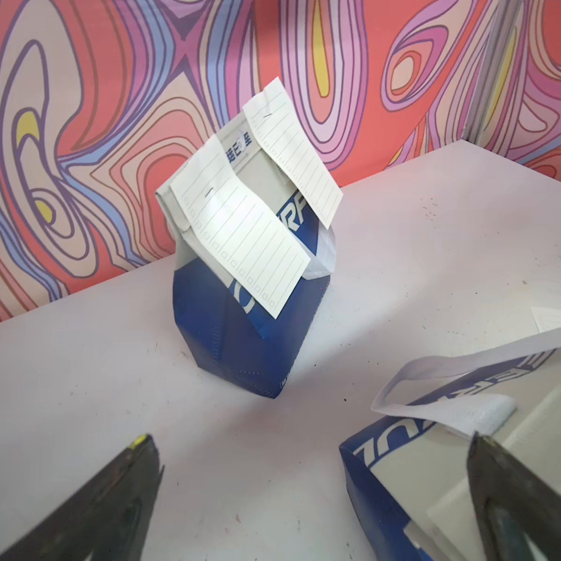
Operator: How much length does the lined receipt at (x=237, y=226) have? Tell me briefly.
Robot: The object referred to as the lined receipt at (x=237, y=226) is roughly 5.3 in long.
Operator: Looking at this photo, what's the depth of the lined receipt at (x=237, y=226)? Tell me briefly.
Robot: Along the camera's viewing axis, the lined receipt at (x=237, y=226) is 10.3 in out.
